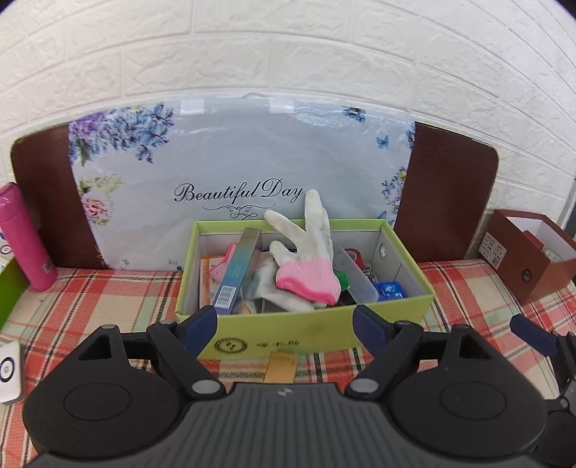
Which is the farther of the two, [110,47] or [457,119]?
[457,119]

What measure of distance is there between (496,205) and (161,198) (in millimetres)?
631

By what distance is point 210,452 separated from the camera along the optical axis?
38mm

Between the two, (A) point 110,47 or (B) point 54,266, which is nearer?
(A) point 110,47

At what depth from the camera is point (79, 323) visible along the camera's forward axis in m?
0.289

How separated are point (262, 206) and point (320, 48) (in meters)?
0.227

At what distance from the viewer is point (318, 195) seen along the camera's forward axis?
352 mm

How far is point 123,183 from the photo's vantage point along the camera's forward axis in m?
0.310

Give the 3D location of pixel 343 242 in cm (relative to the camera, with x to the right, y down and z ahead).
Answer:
(9.0, -0.2, 39.9)

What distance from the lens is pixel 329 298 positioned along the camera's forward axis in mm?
249

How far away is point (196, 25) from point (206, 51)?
0.133ft

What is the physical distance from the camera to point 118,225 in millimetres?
347

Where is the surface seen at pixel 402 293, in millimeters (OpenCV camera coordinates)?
(149, 63, 310)

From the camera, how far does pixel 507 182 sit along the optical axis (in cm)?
40.4

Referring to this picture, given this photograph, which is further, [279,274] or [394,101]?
[394,101]

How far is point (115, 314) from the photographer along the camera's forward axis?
315mm

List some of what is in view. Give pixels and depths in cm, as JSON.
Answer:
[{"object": "pink cuff", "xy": [306, 259], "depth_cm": 30.1}, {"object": "green box", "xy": [310, 338], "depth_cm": 27.6}]

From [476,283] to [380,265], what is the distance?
0.209 metres
